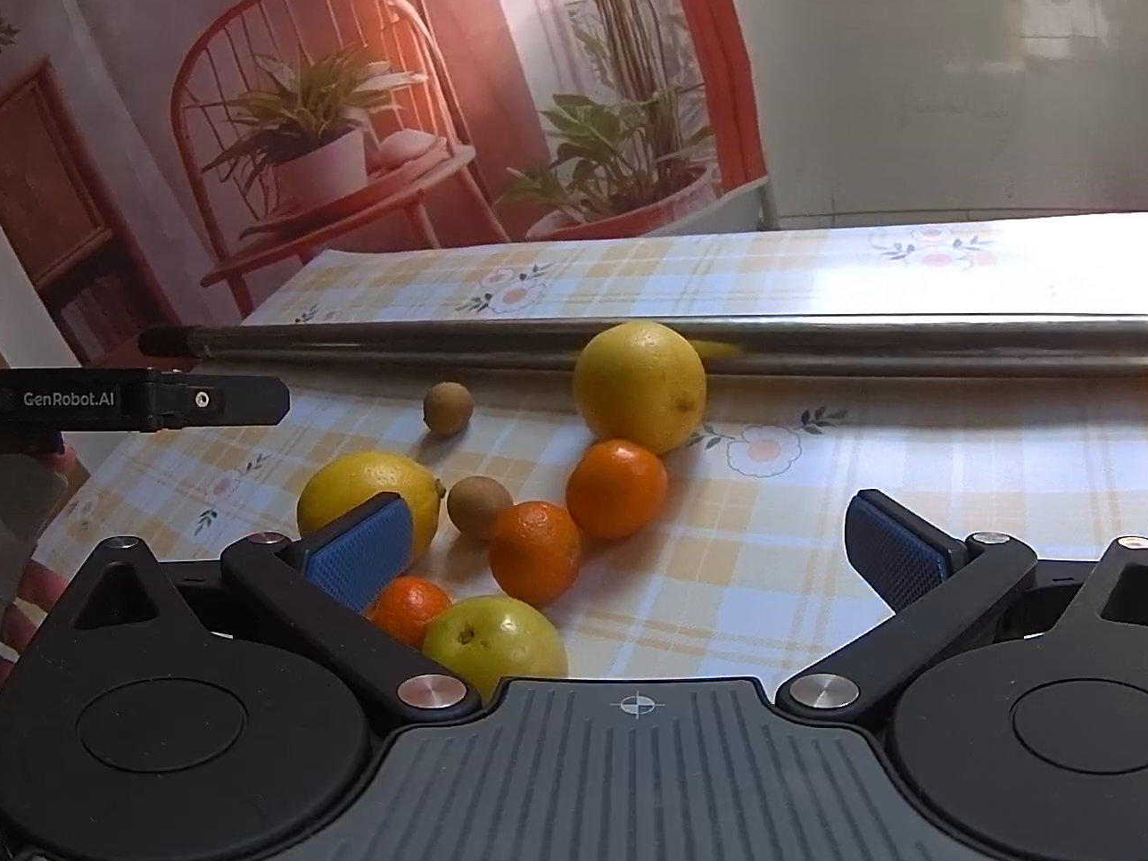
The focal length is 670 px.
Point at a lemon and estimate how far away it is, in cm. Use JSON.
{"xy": [638, 383], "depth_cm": 26.1}
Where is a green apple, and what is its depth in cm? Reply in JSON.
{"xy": [493, 636], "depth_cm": 18.4}
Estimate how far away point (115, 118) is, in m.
0.698
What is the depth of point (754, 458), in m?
0.271
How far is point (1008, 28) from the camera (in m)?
1.022
